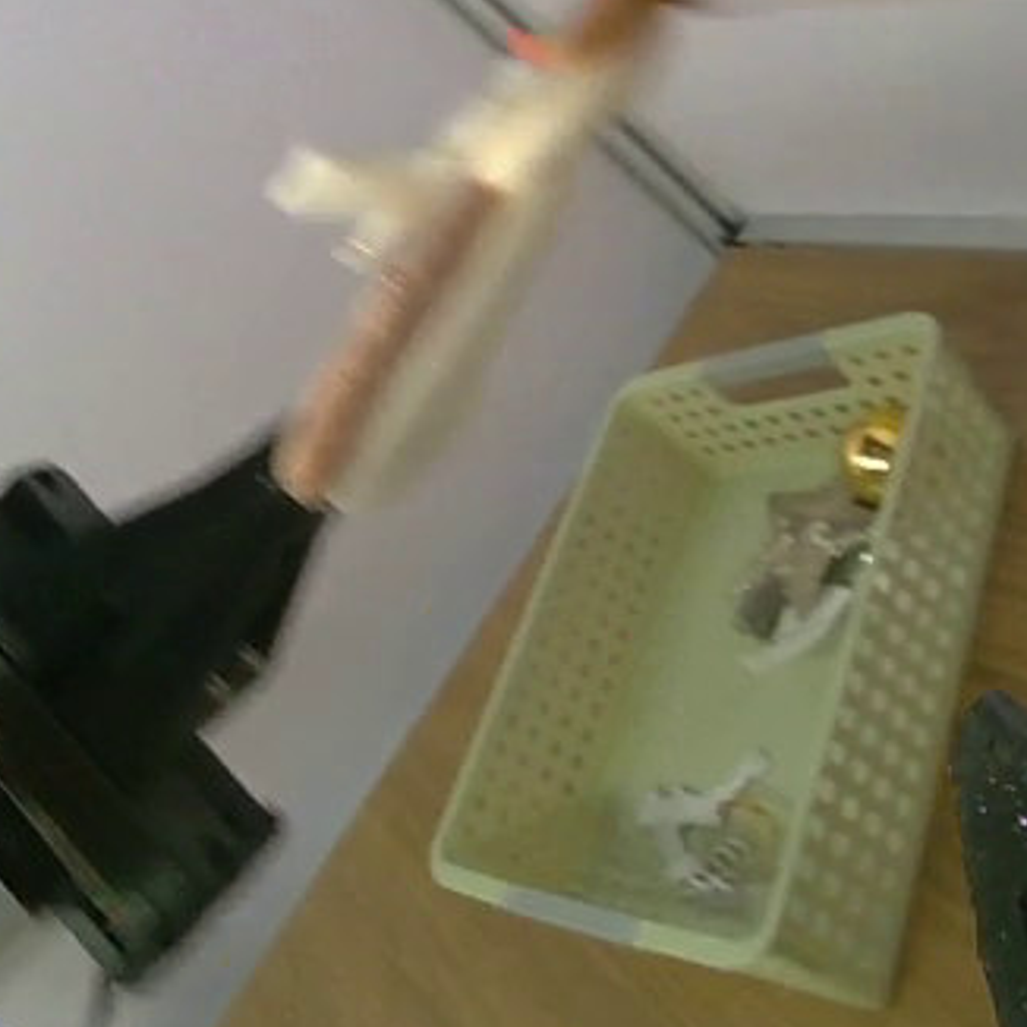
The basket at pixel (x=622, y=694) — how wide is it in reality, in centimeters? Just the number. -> 21.2
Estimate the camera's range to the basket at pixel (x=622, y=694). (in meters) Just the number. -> 0.665
